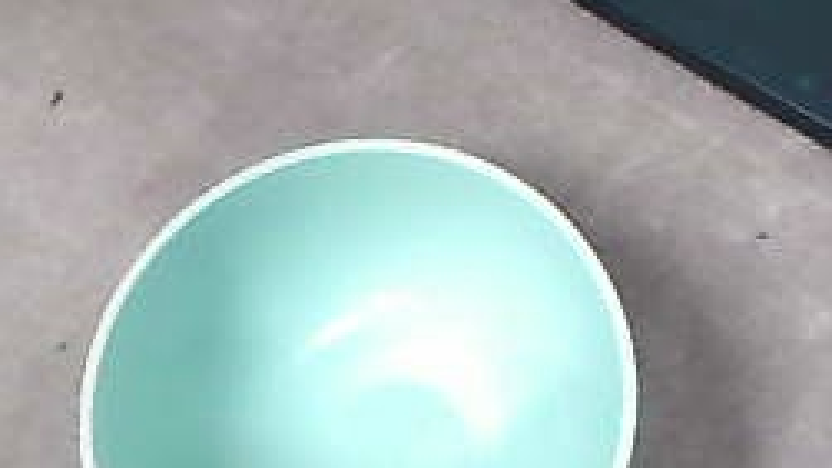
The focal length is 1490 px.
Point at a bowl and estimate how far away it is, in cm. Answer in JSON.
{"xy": [359, 380], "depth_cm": 37.4}
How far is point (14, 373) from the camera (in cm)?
40.1
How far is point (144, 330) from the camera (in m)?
0.341
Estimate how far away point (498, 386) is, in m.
0.364
